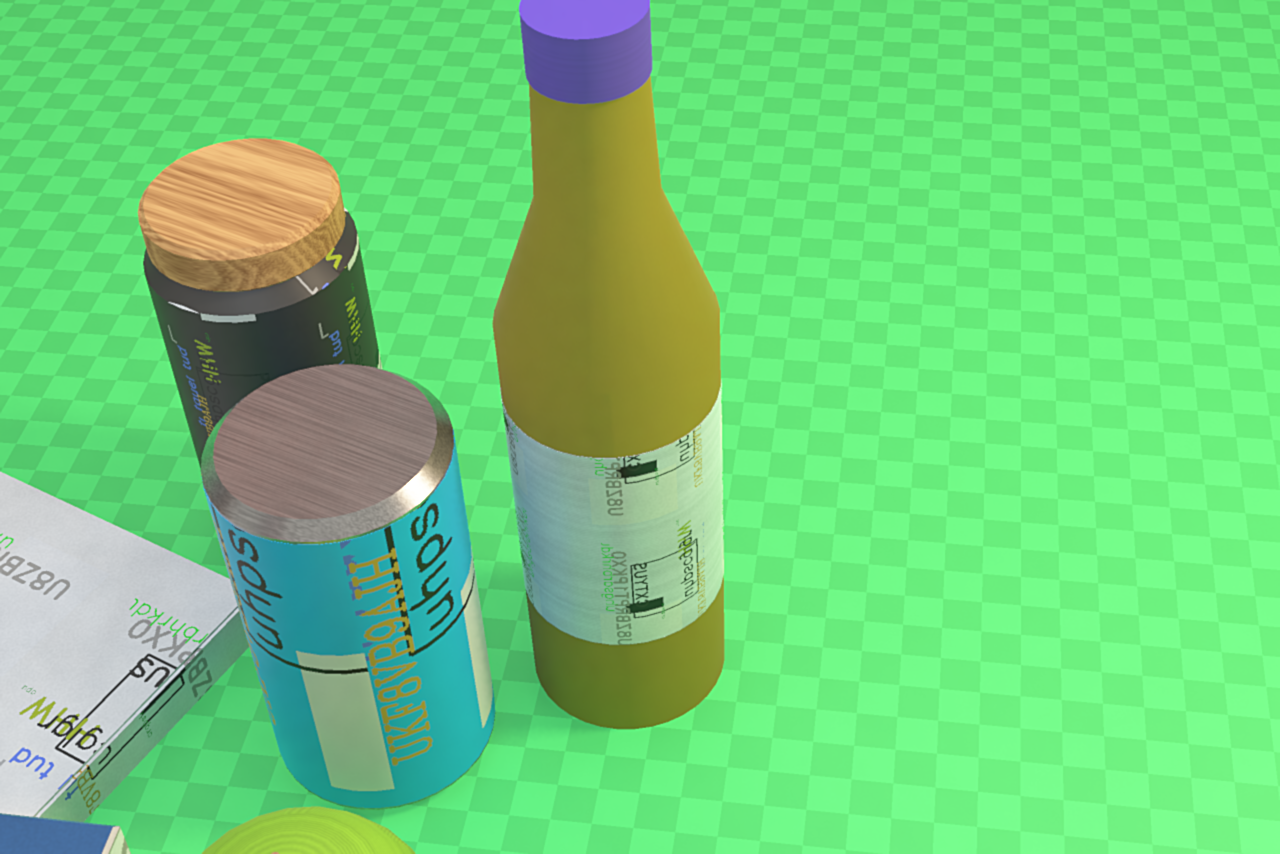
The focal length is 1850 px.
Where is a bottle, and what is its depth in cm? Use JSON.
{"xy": [610, 387], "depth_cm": 46.4}
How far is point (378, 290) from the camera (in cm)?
71.8
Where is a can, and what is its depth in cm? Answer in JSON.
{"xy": [355, 581], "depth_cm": 47.1}
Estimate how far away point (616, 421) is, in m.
0.472
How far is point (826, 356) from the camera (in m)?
0.679
